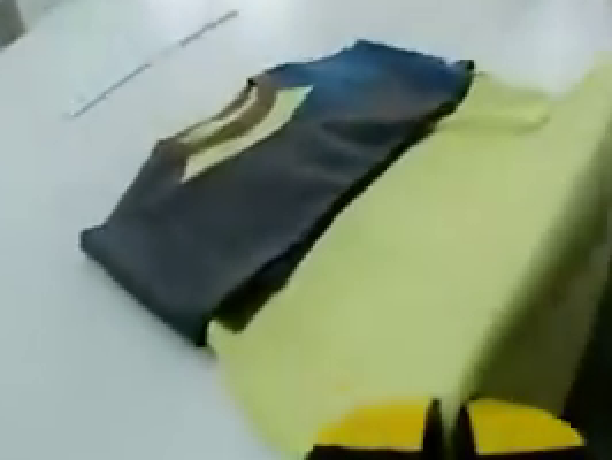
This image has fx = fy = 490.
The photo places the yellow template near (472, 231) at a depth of 0.289 metres.
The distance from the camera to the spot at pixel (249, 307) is 0.292 metres.
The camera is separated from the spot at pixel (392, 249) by 0.299 metres.
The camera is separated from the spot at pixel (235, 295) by 0.292 metres.
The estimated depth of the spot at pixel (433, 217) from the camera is 0.310 metres.
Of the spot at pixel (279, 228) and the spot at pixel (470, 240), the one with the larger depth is the spot at pixel (279, 228).
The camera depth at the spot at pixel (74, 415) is 0.270 metres.
